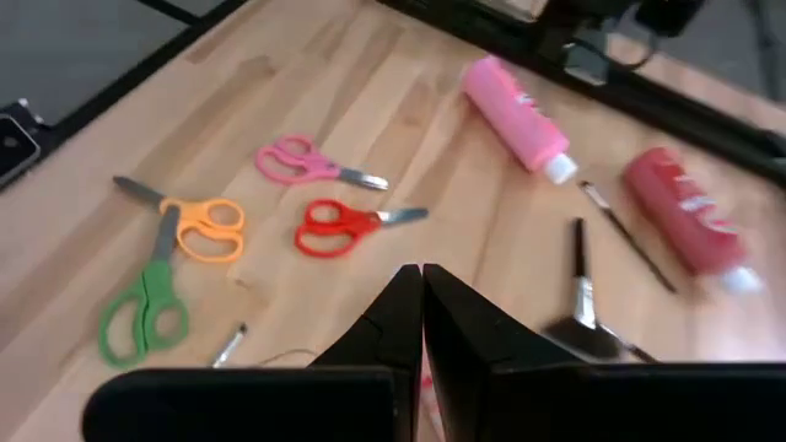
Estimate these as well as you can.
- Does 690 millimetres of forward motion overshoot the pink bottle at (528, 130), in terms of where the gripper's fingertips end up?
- yes
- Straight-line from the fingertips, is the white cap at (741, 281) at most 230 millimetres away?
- no
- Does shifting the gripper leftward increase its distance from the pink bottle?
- yes
